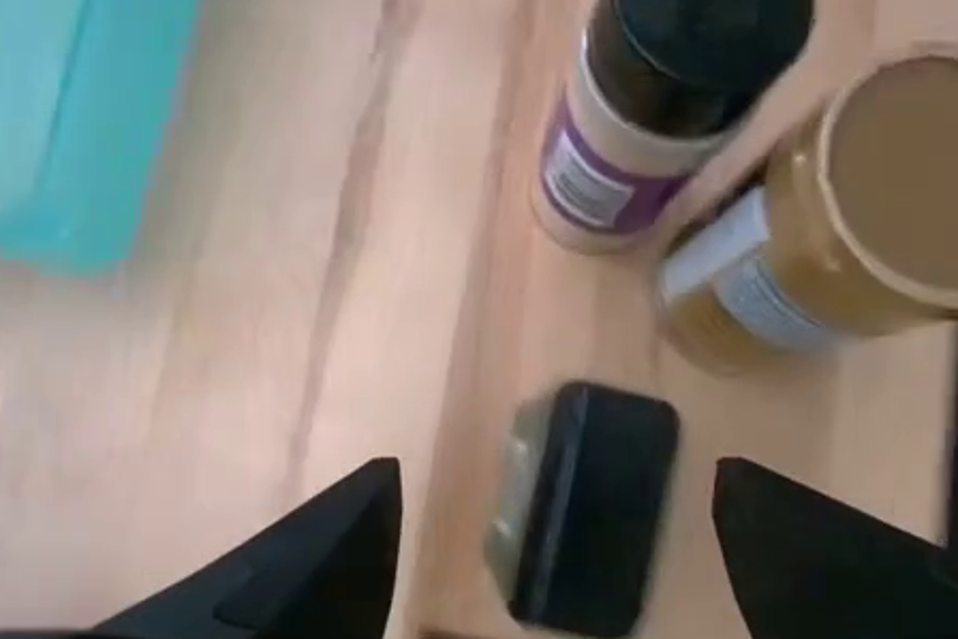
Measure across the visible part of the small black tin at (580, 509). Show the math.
Physical size ≈ 5.6 cm
Edge pixels: (552, 631), (608, 388)
Size in pixels = √((608 − 552)² + (631 − 388)²) = 249 px
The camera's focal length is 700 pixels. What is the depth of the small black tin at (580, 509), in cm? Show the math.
Distance = focal length × physical size ÷ size in pixels = 700 × 5.6 ÷ 249 = 15.7 cm
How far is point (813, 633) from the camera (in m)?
0.08
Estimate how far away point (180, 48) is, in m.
0.24
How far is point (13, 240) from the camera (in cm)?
22.9
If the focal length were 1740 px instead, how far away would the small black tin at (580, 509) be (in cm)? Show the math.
Distance = focal length × physical size ÷ size in pixels = 1740 × 5.6 ÷ 249 = 39.1 cm
